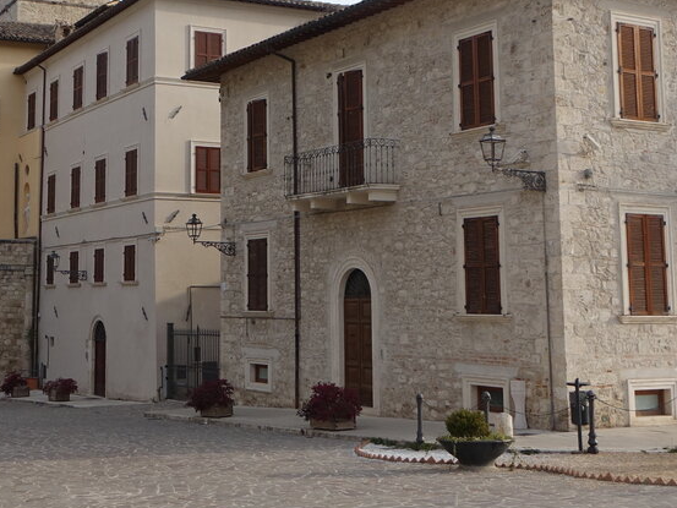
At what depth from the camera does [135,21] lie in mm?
28773

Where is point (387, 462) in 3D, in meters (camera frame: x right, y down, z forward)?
(0.61, 2.68, 15.02)

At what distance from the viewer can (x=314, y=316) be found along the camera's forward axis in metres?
22.5

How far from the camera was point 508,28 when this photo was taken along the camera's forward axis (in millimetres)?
18043

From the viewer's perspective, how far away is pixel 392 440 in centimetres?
1709

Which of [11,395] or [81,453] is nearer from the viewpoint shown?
[81,453]

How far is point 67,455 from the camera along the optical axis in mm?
15989

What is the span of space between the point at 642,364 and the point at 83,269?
60.8ft

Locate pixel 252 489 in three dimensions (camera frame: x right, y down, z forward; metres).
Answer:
(-0.96, 2.57, 12.59)

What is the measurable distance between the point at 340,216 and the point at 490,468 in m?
8.20

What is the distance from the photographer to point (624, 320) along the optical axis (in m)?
17.7

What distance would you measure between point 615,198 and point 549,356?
2.69 metres

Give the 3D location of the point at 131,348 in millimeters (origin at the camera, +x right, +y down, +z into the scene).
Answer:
(-5401, 2454, 29116)

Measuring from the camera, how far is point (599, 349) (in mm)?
17441

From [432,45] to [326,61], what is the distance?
3212 mm

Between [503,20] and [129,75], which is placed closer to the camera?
[503,20]

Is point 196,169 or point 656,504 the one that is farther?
point 196,169

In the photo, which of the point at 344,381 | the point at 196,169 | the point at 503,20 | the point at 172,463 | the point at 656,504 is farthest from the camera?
the point at 196,169

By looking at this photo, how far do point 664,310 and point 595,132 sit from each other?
2995 millimetres

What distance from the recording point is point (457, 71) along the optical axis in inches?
746

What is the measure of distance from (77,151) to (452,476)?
21772mm

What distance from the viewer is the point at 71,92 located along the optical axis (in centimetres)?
3328

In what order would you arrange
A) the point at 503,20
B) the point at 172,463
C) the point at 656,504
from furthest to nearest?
1. the point at 503,20
2. the point at 172,463
3. the point at 656,504
